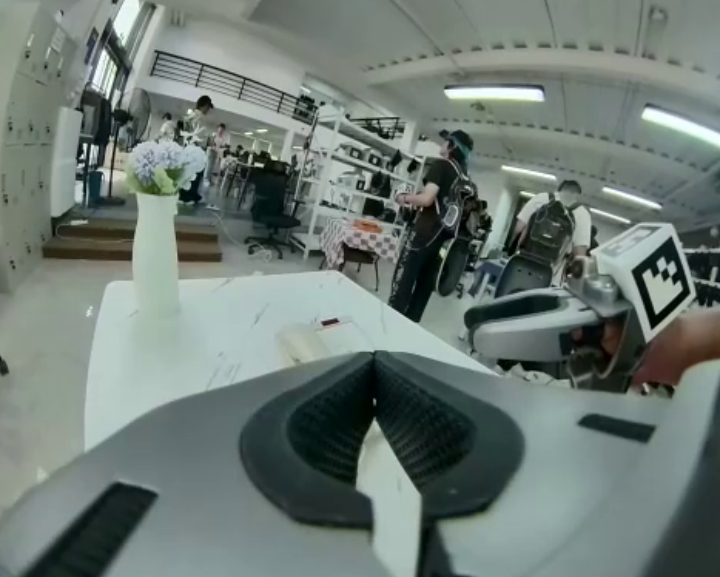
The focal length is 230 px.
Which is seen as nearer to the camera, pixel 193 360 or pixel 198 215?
pixel 193 360

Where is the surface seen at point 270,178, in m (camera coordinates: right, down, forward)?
(-1.191, -1.401, 2.708)

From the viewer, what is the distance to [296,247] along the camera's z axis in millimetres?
3256

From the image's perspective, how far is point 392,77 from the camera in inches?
93.48

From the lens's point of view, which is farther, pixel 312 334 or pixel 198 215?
pixel 198 215

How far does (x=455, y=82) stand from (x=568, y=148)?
250.9 centimetres

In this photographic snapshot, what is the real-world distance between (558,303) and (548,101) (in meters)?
3.62

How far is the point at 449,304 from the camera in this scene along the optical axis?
2.87 metres

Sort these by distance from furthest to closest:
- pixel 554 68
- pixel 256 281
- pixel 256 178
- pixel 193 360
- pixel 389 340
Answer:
pixel 256 178 → pixel 554 68 → pixel 256 281 → pixel 389 340 → pixel 193 360

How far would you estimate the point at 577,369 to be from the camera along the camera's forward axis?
146 mm

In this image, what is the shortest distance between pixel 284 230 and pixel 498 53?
357.5 cm

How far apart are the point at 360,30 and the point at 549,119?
2.97 m

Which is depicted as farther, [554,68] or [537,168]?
[537,168]

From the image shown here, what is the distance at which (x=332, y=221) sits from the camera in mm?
2456

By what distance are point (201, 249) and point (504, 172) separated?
5880 millimetres

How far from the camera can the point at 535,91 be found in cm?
138.3

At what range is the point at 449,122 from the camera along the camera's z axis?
364.1 centimetres

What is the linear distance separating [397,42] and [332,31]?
814mm

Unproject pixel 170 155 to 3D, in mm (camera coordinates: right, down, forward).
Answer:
(-294, -188, 262)

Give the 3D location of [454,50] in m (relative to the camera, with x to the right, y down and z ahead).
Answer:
(1.031, -2.590, 1.616)

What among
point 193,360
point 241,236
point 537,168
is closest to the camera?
point 193,360

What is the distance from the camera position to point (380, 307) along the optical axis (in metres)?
0.71

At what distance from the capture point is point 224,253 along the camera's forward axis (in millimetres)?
2475
